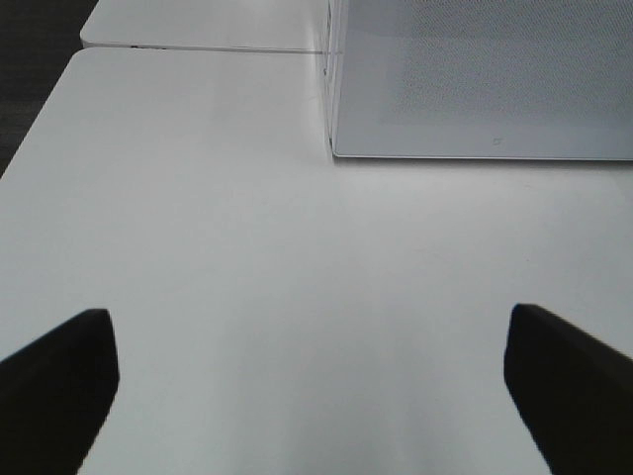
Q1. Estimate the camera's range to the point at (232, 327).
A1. 0.389 m

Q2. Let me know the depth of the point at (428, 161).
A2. 0.516 m

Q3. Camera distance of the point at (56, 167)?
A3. 0.510 m

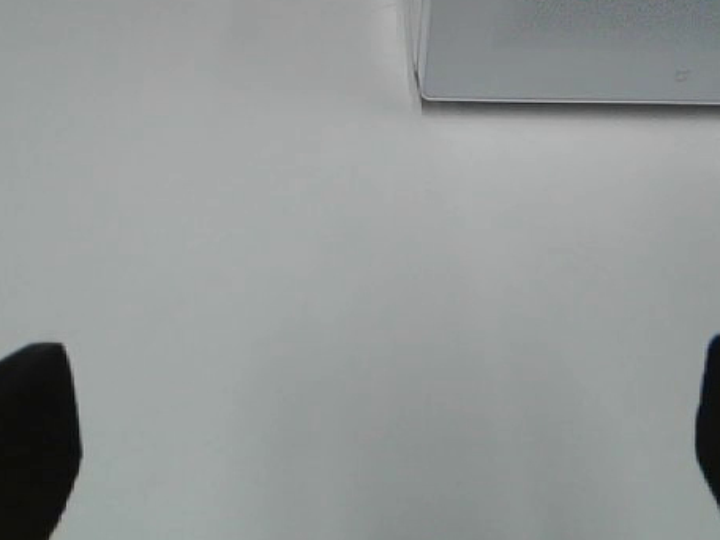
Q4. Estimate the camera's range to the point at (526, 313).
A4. 0.413 m

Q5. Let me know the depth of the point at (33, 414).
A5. 0.110 m

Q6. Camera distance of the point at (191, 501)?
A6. 0.361 m

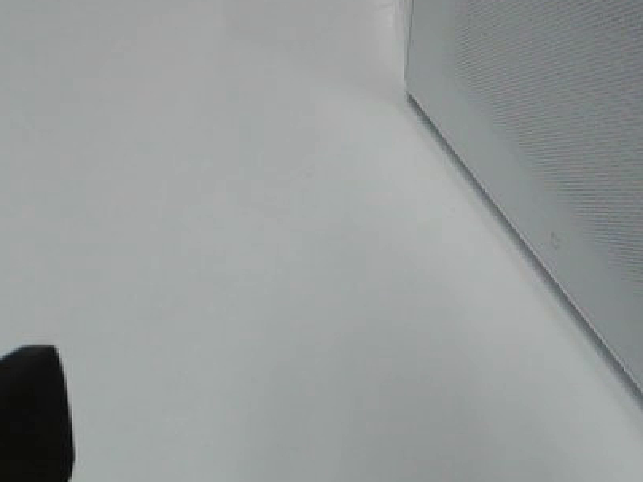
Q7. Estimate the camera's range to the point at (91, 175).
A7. 0.489 m

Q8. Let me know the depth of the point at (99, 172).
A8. 0.490 m

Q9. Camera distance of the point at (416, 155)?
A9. 0.484 m

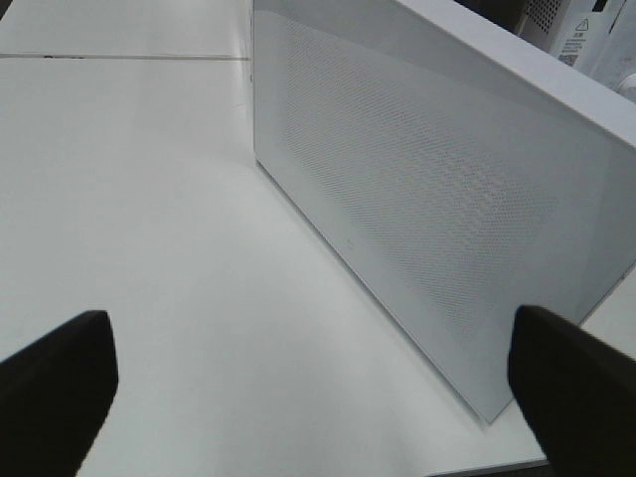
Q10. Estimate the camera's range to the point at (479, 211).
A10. 0.287 m

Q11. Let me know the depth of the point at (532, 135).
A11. 0.240 m

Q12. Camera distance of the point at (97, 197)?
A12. 0.504 m

